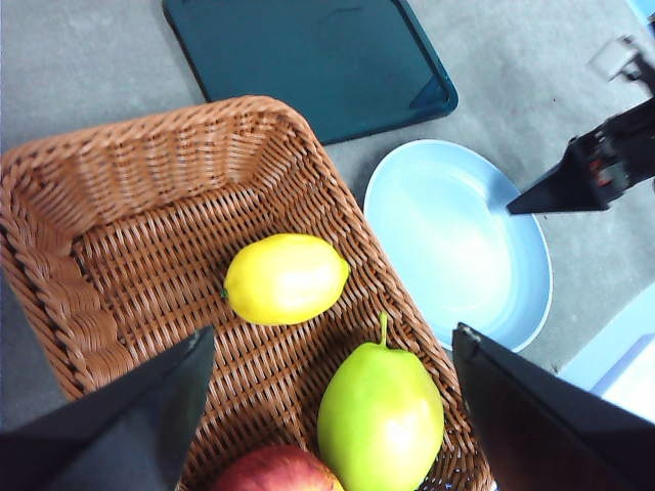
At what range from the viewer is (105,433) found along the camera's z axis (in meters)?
0.080

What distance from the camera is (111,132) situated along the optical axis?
260 mm

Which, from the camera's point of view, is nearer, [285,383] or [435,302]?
[285,383]

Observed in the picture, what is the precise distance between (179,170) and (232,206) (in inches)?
1.92

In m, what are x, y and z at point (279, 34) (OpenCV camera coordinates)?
(-0.050, -0.193, 0.424)

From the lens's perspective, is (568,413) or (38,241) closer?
(568,413)

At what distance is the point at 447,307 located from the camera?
1.322 feet

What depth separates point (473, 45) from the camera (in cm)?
56.0

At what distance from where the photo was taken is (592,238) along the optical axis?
0.528 m

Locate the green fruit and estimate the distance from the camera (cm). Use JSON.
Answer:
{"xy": [381, 418], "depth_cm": 26.1}

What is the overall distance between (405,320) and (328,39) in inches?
11.43

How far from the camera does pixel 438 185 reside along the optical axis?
451 mm

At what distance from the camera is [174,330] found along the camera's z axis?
29.1 centimetres

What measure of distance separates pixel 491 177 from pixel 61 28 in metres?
0.391

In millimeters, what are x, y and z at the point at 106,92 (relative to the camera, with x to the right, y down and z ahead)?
(-165, -111, 337)

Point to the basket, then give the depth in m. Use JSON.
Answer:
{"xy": [133, 174], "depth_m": 0.287}

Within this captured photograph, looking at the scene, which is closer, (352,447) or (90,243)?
(352,447)

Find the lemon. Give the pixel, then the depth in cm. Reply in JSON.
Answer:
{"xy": [287, 277], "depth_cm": 27.4}

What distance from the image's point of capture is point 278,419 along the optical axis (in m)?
0.300

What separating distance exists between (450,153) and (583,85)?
1.050 ft
